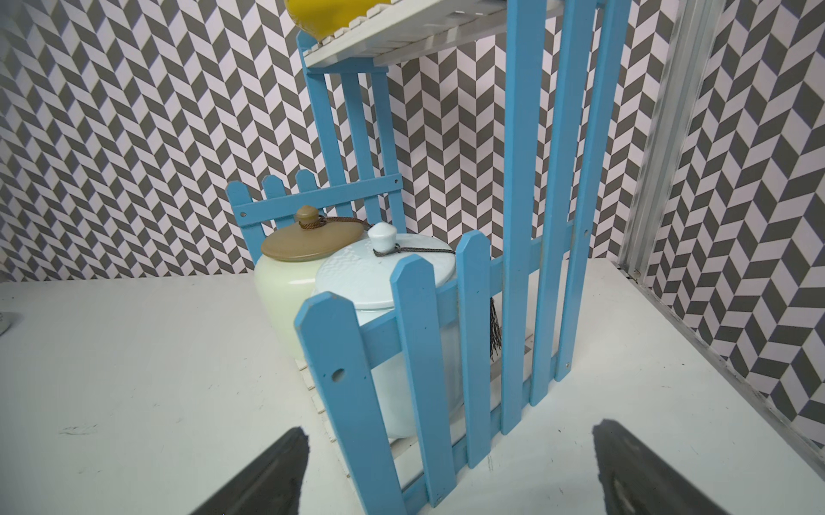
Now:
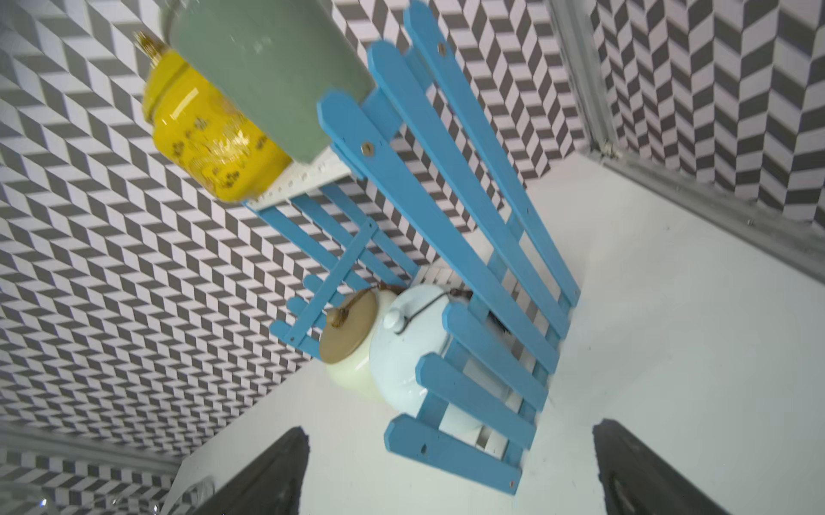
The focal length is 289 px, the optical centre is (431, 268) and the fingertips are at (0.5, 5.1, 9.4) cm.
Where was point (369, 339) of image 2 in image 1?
[330, 257]
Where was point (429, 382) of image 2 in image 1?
[403, 294]
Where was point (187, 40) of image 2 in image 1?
out of view
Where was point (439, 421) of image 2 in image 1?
[376, 362]
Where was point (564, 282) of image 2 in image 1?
[565, 345]
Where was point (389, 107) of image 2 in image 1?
out of view
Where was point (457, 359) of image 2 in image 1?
[444, 306]
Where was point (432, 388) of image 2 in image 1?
[402, 308]
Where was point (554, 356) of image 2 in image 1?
[516, 415]
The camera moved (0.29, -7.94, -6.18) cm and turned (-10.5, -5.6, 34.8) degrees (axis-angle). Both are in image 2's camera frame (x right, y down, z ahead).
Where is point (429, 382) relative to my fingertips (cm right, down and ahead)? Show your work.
Same point in image 1: (403, 294)
Lens distortion: small
With the camera's turn undone = (403, 294) rotated by (10.5, 5.6, -34.8) degrees = (434, 247)
Parallax in y = 247 - 382 = -135 px
Pixels from centre = 247 - 268 = -21 px
Depth = (focal length · move down - pixels from centre · move ahead) / parallax = (289 · (-7.94) - (-21) · (-6.18)) / (-135) = (-2294.66 - 129.78) / (-135) = -2424.44 / (-135) = 18.0 cm
Right of the camera ≈ -0.2 cm
Down from the camera ≈ 6.6 cm
From the fingertips = (right, down, depth) - fingertips = (-0.2, 6.6, 18.0) - (0.5, 5.1, 9.4) = (-0.7, 1.5, 8.6) cm
Between the fingers? no
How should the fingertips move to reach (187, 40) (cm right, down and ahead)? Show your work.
Same point in image 1: out of view, so can't triangulate
Depth by eye ≈ 14.5 cm
Right of the camera ≈ -12.3 cm
Down from the camera ≈ -10.7 cm
From the fingertips = (right, down, depth) - fingertips = (-12.3, -10.7, 14.5) - (0.5, 5.1, 9.4) = (-12.8, -15.8, 5.1) cm
Between the fingers? no
